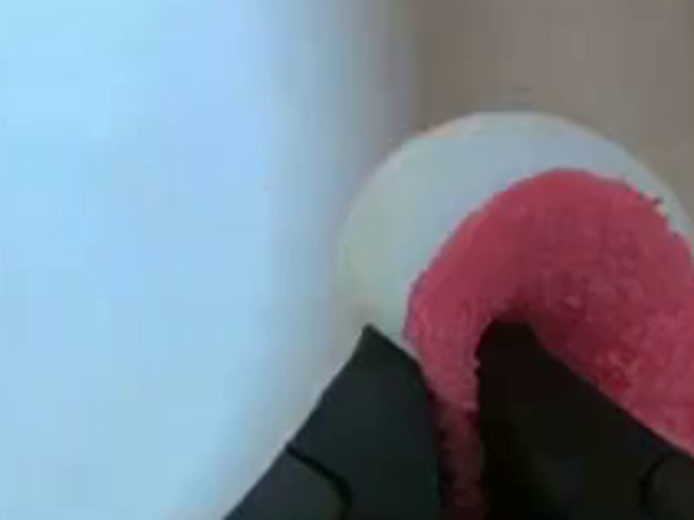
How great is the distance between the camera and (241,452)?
0.179m

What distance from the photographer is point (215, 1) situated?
0.167m

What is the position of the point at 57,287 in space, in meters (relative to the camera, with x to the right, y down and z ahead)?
(-0.047, 0.004, 0.174)

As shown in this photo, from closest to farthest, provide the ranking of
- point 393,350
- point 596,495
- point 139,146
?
1. point 596,495
2. point 393,350
3. point 139,146

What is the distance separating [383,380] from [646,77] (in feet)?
0.347

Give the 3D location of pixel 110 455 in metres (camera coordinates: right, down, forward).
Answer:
(-0.039, 0.032, 0.179)

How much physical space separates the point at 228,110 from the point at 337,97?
0.058 feet

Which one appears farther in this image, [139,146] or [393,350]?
[139,146]

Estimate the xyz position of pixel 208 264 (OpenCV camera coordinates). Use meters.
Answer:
(-0.023, 0.001, 0.174)

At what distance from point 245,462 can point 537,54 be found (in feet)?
0.273

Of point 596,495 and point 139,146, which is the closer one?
point 596,495

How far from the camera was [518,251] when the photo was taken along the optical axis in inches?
4.08

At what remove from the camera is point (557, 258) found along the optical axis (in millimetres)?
105

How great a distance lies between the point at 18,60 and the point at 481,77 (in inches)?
2.99

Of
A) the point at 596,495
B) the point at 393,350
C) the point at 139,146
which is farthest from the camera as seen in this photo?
the point at 139,146

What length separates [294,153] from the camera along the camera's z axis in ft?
0.563

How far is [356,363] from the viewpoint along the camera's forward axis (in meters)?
0.095

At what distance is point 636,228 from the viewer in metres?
0.107

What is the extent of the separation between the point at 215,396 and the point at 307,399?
0.015m

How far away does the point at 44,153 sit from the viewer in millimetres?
171

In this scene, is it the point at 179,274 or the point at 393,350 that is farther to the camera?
the point at 179,274

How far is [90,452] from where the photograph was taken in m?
0.179
